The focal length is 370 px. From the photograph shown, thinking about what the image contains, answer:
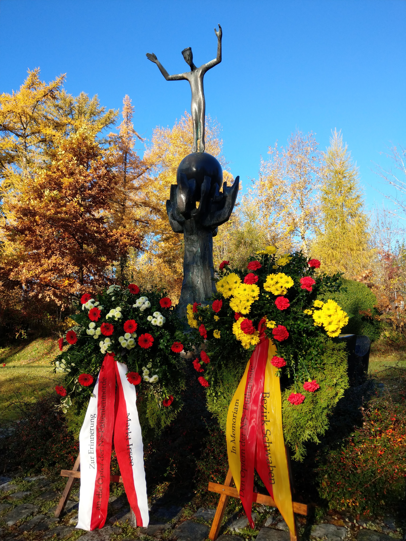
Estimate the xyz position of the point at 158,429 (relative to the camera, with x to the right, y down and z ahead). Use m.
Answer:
(-0.34, 1.22, 2.84)

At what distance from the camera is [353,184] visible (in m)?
23.7

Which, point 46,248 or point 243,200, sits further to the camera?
point 243,200

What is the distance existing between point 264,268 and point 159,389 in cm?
121

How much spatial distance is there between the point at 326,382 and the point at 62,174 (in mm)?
11197

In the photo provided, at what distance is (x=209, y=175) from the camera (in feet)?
23.6

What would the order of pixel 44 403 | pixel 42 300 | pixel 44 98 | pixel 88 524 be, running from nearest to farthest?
pixel 88 524 < pixel 44 403 < pixel 42 300 < pixel 44 98

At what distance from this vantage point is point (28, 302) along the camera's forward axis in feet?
43.3

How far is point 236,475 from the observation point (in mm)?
2500

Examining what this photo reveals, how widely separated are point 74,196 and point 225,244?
9.81 meters

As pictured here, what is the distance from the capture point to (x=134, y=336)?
276cm

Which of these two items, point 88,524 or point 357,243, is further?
point 357,243

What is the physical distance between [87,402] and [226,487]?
1213 mm

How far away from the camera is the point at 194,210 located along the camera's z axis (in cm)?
714

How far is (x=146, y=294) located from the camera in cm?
310

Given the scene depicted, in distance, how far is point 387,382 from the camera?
5223 millimetres

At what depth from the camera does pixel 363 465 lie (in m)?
2.91

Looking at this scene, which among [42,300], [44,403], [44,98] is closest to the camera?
[44,403]

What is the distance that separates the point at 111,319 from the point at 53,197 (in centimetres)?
924

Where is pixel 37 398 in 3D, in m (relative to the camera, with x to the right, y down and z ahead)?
(-2.54, 1.96, 5.68)

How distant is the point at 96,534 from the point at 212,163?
6.16 m

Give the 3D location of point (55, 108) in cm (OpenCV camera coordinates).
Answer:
(-808, -886, 2025)

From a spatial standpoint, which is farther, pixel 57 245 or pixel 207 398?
pixel 57 245
